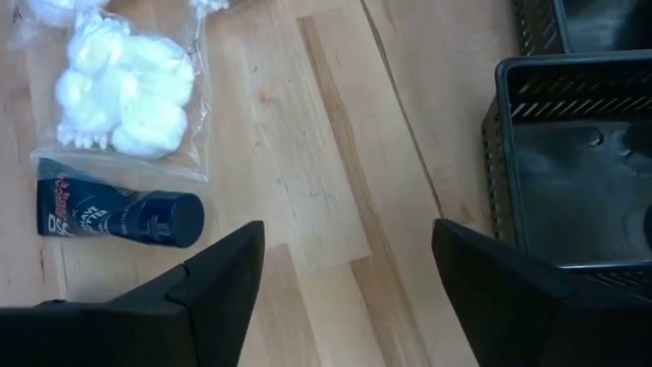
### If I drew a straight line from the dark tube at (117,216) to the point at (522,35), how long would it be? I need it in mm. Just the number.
247

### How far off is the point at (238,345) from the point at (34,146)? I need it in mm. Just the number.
210

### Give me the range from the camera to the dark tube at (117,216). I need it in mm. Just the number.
163

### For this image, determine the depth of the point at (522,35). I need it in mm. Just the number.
199

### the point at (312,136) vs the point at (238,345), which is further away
point at (312,136)

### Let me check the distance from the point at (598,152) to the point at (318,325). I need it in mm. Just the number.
187

